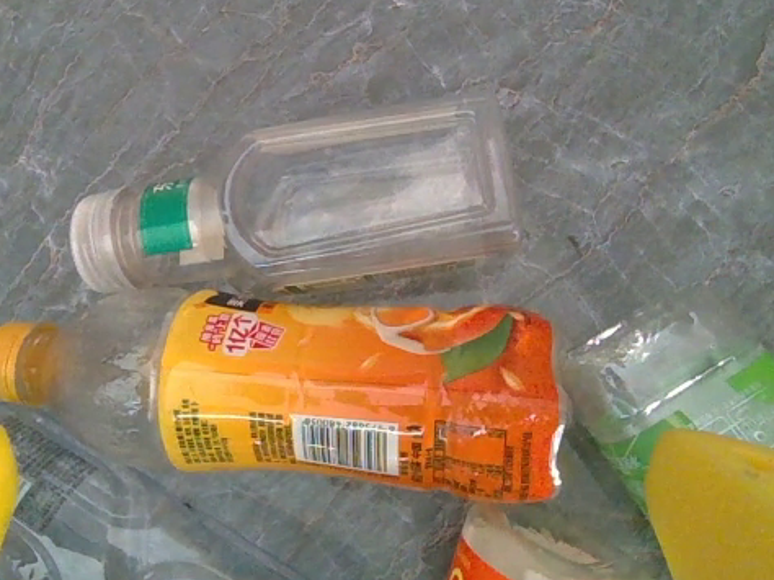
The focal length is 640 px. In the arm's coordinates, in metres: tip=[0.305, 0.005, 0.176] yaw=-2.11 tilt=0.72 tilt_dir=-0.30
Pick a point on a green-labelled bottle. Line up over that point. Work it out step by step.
Green-labelled bottle: at (691, 376)
Going straight down, the gripper lands at: (401, 415)
Gap right in the image ≈ 0.083 m
Gap up in the image ≈ 0.011 m
Image right, in the arm's axes = (cos(yaw), sin(yaw)) = (cos(-2.11), sin(-2.11)) = (-0.513, -0.858)
Image up, in the arm's axes = (-sin(yaw), cos(yaw)) = (0.858, -0.513)
Move = gap right × image right + gap up × image up = 0.083 × (-0.513, -0.858) + 0.011 × (0.858, -0.513) = (-0.033, -0.077) m
New position = tip + move = (0.305, 0.005) + (-0.033, -0.077) = (0.272, -0.072) m
Distance to move = √((-0.033)² + (-0.077)²) = 0.084 m
Lined up already (within 0.02 m)? 0.084 ≥ 0.02, so no
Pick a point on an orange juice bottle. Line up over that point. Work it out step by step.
Orange juice bottle: at (356, 392)
Going straight down, the gripper lands at: (401, 415)
Gap right in the image ≈ -0.014 m
Gap up in the image ≈ 0.007 m
Image right, in the arm's axes = (cos(yaw), sin(yaw)) = (cos(-2.11), sin(-2.11)) = (-0.513, -0.858)
Image up, in the arm's axes = (-sin(yaw), cos(yaw)) = (0.858, -0.513)
Move = gap right × image right + gap up × image up = -0.014 × (-0.513, -0.858) + 0.007 × (0.858, -0.513) = (0.013, 0.008) m
New position = tip + move = (0.305, 0.005) + (0.013, 0.008) = (0.318, 0.013) m
Distance to move = √(0.013² + 0.008²) = 0.015 m
Lined up already (within 0.02 m)? 0.015 < 0.02, so yes
